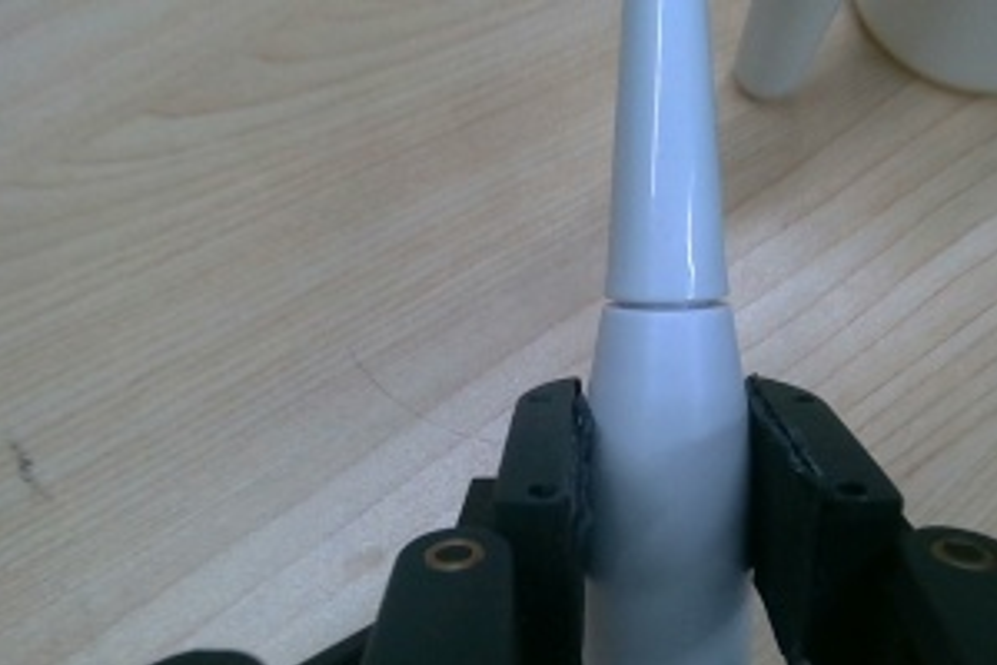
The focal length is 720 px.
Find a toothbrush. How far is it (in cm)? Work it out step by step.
Pixel: (669, 616)
Edges: (589, 399), (742, 399)
Size in pixels = 742 - 589 = 153 px
Actual size ~ 2.0 cm
Depth = focal length * actual size / size in pixels = 720 * 2.0 / 153 = 9.4 cm
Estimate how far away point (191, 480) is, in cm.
16.0
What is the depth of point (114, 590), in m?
0.154
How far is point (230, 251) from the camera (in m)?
0.172
